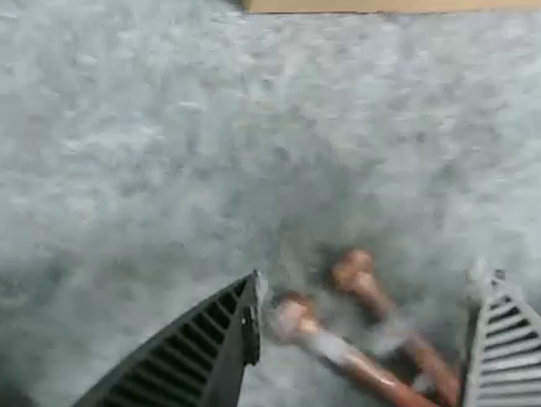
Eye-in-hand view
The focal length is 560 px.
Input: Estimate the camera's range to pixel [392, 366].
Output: Roughly 0.193m.
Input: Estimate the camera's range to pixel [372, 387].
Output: Roughly 0.185m.
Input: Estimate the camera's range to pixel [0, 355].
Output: Roughly 0.166m.
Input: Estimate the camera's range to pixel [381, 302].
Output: Roughly 0.193m.
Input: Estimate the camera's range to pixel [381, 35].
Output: Roughly 0.238m.
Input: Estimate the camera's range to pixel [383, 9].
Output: Roughly 0.233m.
